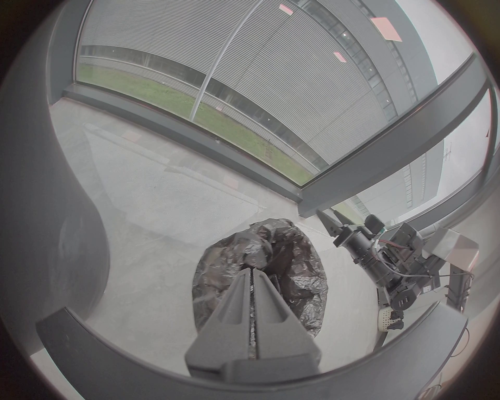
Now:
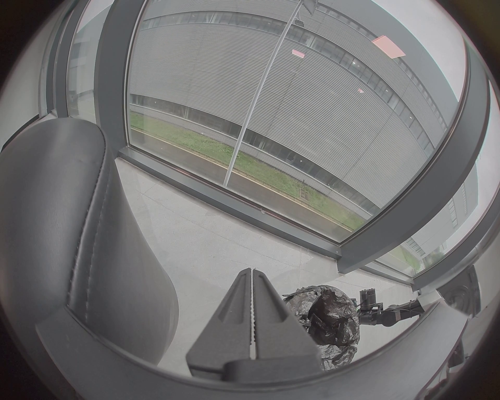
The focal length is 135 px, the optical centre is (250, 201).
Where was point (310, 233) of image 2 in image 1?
[270, 171]
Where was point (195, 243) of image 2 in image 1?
[134, 172]
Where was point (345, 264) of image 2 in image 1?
[304, 208]
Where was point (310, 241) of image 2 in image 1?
[270, 178]
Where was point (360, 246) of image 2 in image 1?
[323, 188]
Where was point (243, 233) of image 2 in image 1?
[193, 163]
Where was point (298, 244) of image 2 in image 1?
[257, 182]
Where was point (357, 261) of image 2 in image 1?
[320, 203]
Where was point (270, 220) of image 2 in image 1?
[226, 151]
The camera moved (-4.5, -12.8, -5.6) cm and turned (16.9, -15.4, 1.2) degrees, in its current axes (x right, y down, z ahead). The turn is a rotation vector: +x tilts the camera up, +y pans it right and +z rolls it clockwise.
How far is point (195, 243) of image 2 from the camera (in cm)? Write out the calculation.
Match in image 1: (134, 172)
Lens distortion: too large to triangulate
Depth ≈ 46.9 cm
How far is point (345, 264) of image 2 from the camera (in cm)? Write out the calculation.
Match in image 1: (304, 208)
Lens distortion: too large to triangulate
Depth ≈ 56.5 cm
